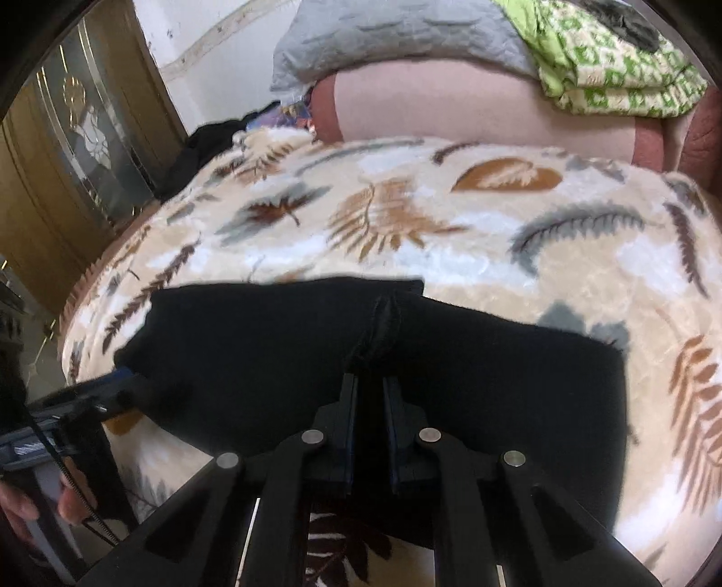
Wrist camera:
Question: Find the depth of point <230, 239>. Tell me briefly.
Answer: About 32.9 cm.

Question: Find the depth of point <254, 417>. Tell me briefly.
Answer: About 15.3 cm.

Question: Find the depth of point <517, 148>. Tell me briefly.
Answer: About 36.2 cm.

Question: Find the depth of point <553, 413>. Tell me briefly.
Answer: About 11.1 cm.

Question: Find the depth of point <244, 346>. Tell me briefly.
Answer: About 18.4 cm.

